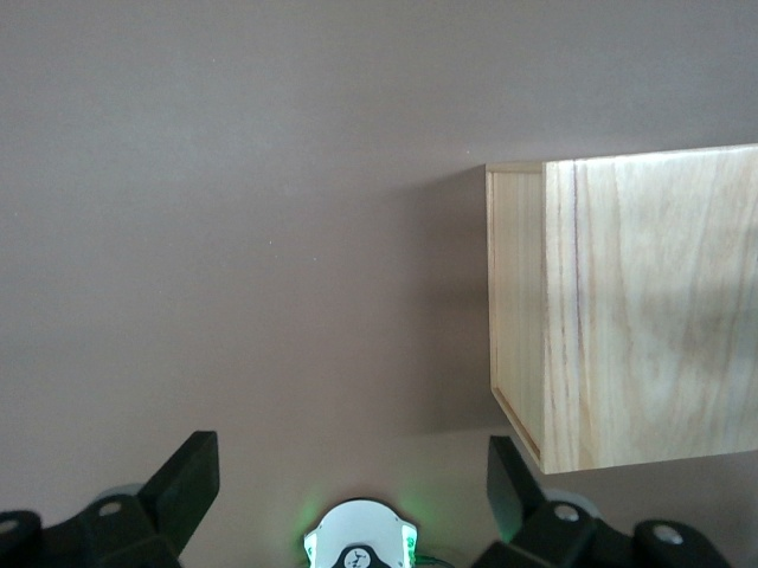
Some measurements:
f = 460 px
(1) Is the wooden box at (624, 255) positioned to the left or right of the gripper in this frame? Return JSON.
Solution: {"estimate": "right"}
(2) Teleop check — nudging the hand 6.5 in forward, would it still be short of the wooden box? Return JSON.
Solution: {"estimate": true}
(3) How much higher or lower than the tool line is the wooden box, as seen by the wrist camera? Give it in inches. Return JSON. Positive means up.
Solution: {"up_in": 2.8}
